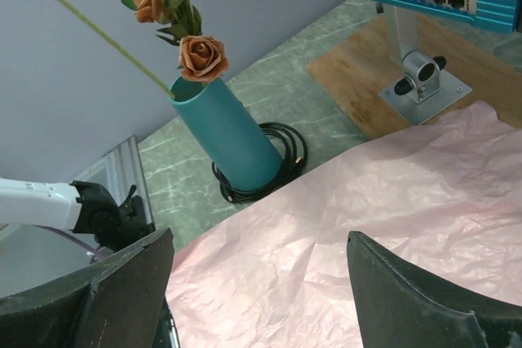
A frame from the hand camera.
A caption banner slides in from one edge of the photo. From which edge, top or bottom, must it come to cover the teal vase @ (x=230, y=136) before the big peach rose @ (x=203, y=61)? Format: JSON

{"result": "bottom"}

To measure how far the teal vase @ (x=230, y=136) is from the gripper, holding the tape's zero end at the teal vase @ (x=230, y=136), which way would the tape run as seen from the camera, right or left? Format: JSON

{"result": "right"}

